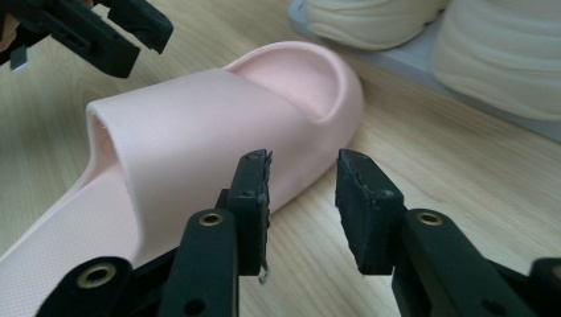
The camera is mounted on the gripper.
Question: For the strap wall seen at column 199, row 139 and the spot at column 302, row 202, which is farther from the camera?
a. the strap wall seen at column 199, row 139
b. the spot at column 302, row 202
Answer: b.

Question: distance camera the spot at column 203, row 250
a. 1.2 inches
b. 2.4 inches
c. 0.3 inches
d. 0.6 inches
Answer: b.

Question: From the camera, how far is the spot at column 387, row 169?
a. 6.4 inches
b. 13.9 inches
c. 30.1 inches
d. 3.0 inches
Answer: a.

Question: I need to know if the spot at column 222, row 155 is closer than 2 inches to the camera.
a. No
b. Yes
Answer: a.

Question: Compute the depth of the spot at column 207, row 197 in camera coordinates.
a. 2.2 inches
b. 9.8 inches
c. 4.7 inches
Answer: c.

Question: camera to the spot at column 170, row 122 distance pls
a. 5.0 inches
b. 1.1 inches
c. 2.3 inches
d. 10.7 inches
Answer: a.

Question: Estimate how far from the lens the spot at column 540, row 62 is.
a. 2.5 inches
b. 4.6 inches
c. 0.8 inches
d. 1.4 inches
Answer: b.

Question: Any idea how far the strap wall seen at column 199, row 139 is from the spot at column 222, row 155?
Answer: 0.5 inches.

